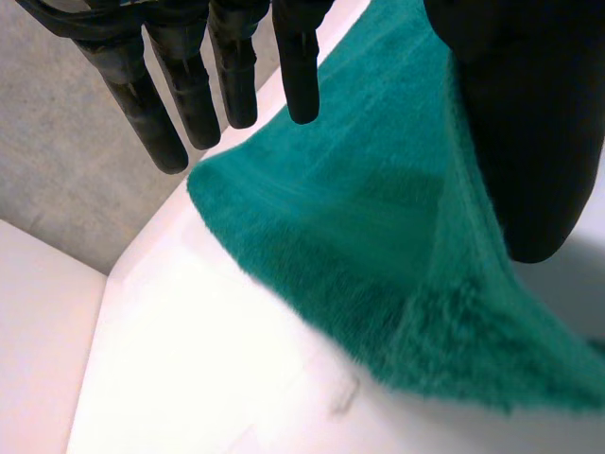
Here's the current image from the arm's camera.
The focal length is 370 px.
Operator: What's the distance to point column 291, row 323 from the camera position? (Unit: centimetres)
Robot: 19.4 centimetres
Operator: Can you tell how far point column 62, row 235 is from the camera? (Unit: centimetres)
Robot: 61.5 centimetres
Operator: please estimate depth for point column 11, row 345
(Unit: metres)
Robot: 0.395 metres
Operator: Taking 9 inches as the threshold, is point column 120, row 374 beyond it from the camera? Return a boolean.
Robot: True
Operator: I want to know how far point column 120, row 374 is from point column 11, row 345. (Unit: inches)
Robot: 6.2 inches
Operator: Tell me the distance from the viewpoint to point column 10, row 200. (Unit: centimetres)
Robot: 57.3 centimetres
